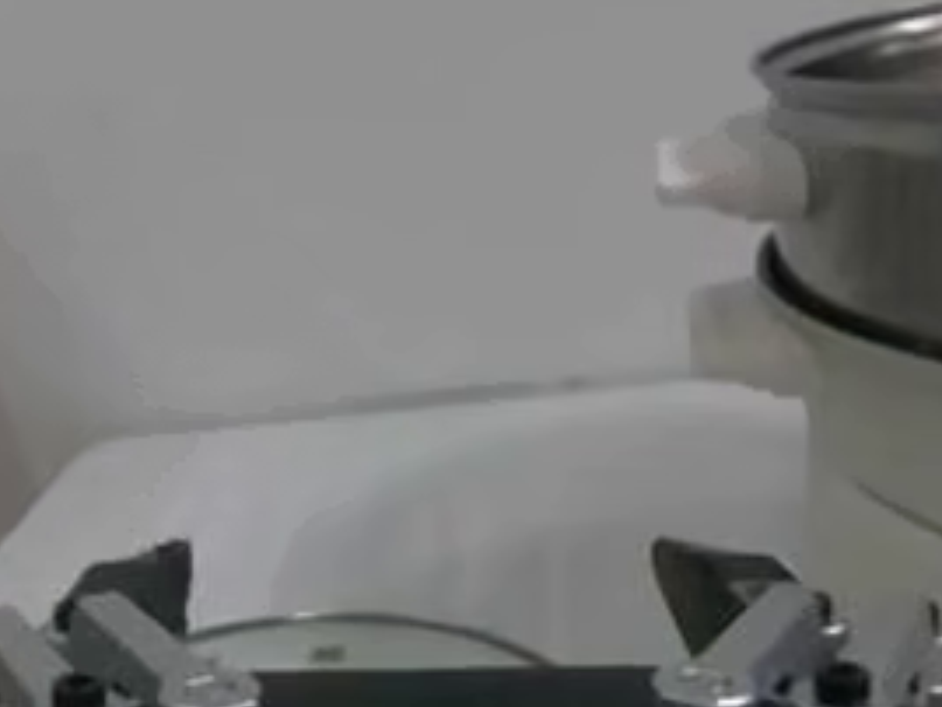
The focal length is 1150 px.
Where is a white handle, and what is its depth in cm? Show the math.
Pixel: (730, 169)
Opposite edges: (660, 166), (803, 166)
Size in pixels = 803 - 660 = 143 px
Actual size ≈ 4.7 cm
Distance = focal length · actual size / size in pixels = 1150 · 4.7 / 143 = 37.8 cm
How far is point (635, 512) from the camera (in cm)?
55.0
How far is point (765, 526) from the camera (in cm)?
52.0
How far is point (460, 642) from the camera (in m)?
0.456
